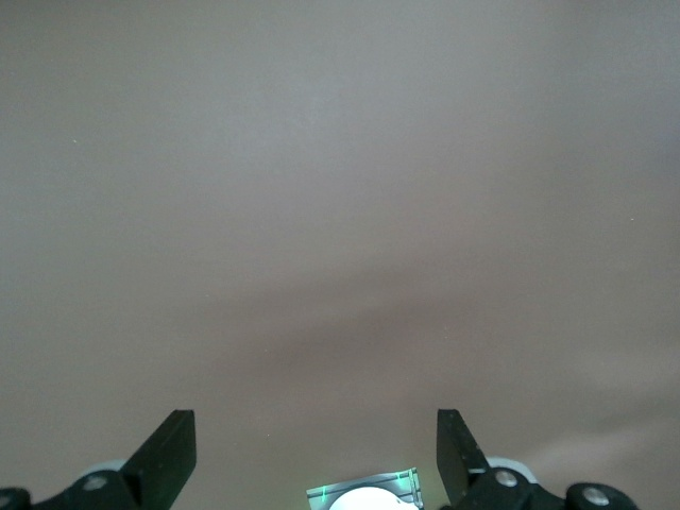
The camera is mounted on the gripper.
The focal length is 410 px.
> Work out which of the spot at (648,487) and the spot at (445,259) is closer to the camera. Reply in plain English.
For the spot at (648,487) versus the spot at (445,259), closer to the camera is the spot at (445,259).
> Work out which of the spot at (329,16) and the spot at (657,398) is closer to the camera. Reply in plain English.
For the spot at (329,16) versus the spot at (657,398), closer to the camera is the spot at (329,16).
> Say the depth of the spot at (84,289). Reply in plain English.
Along the camera's viewing axis, the spot at (84,289) is 621 millimeters out.
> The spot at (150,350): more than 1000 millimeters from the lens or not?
no
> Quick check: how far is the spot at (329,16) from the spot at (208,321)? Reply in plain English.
The spot at (208,321) lies at a distance from the spot at (329,16) of about 480 millimeters.
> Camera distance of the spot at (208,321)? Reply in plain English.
The spot at (208,321) sits 642 millimeters from the camera.
